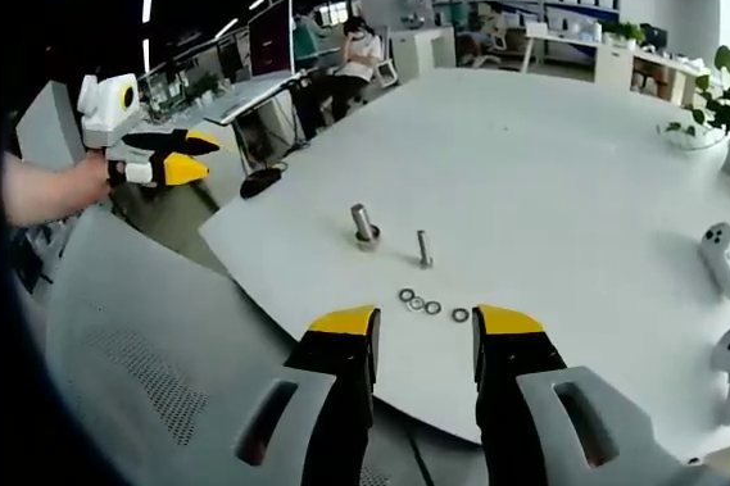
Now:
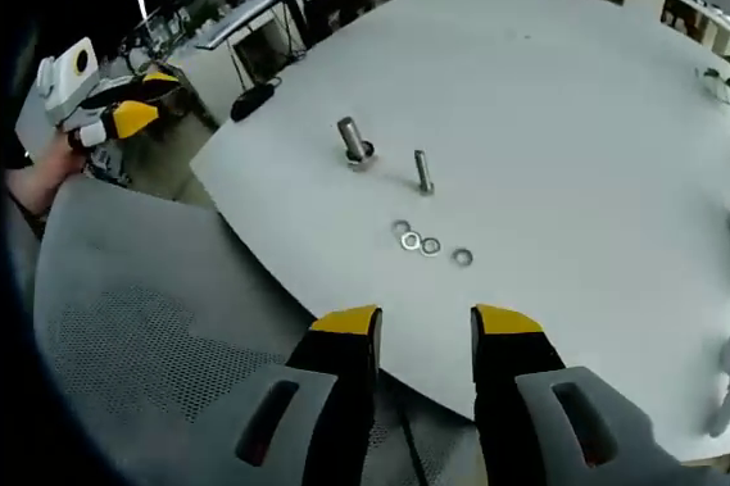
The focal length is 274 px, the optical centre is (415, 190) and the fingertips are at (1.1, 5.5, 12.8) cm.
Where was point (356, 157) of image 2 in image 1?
[364, 238]
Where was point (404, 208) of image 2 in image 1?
[408, 279]
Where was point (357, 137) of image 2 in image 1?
[366, 221]
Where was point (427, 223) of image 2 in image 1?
[429, 290]
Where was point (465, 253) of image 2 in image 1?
[462, 311]
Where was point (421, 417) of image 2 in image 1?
[431, 447]
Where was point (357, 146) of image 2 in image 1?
[366, 229]
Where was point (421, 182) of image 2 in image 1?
[422, 258]
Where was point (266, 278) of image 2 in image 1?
[281, 339]
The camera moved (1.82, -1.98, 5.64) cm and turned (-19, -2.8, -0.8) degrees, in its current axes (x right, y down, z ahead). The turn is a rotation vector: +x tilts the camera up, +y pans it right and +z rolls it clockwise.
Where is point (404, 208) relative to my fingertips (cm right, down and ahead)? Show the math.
Same point in image 1: (408, 279)
Lens distortion: too large to triangulate
Depth ~ 28.2 cm
Right of the camera = (x - centre x) * depth / focal length = (404 - 415) * 28.2 / 274 = -1.1 cm
Down from the camera = (y - centre y) * depth / focal length = (208 - 190) * 28.2 / 274 = 1.9 cm
Offset = (right, down, depth) - fingertips = (-1.1, 1.9, 28.2) - (1.1, 5.5, 12.8) = (-2.2, -3.6, 15.4) cm
Between the fingers? no
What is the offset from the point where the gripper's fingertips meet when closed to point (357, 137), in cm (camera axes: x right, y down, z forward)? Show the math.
Same point in image 1: (366, 221)
Lens distortion: too large to triangulate
Depth ~ 29.2 cm
Right of the camera ~ -6.4 cm
Down from the camera ~ -5.8 cm
Offset = (right, down, depth) - fingertips = (-6.4, -5.8, 29.2) - (1.1, 5.5, 12.8) = (-7.5, -11.3, 16.4) cm
Between the fingers? no
